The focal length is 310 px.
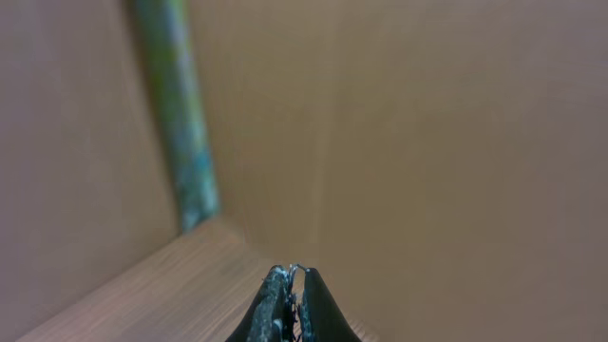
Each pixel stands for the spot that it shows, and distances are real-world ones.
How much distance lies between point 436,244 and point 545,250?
0.242ft

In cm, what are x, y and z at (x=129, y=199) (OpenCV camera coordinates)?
(-23.3, 4.1, 41.6)

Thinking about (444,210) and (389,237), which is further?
(389,237)

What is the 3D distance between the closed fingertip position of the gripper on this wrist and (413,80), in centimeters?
16.4

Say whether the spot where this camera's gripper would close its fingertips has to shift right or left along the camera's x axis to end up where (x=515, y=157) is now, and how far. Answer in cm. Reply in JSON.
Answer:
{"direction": "right", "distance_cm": 13.0}

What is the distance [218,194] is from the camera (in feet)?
1.647

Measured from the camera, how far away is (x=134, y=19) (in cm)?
33.1

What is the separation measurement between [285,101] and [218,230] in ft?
1.004

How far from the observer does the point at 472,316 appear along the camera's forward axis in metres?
0.263

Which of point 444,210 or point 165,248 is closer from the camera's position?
point 444,210

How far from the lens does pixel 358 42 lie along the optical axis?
219 millimetres

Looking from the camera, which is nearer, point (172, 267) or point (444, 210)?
point (444, 210)

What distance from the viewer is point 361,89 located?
0.236m

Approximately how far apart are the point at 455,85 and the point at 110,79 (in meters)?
0.343

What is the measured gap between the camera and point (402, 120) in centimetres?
22.4

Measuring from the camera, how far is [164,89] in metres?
0.392

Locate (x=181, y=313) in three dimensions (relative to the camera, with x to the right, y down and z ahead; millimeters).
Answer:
(-157, 189, 404)

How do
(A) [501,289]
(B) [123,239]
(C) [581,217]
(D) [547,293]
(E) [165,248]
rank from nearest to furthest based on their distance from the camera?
(C) [581,217]
(D) [547,293]
(A) [501,289]
(B) [123,239]
(E) [165,248]

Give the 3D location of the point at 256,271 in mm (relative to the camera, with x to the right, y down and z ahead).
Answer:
(-67, 151, 457)

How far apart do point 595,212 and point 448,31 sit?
0.428 ft

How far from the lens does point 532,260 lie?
0.206m

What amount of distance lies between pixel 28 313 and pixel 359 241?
0.406 meters

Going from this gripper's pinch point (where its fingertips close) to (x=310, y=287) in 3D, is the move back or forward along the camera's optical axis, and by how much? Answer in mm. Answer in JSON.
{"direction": "back", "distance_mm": 17}

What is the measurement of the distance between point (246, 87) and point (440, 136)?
0.203 metres

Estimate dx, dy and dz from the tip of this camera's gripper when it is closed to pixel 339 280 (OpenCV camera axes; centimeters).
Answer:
(4.7, 10.0, 28.0)

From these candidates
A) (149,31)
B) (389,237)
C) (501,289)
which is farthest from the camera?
(149,31)

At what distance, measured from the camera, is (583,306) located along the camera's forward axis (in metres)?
0.198
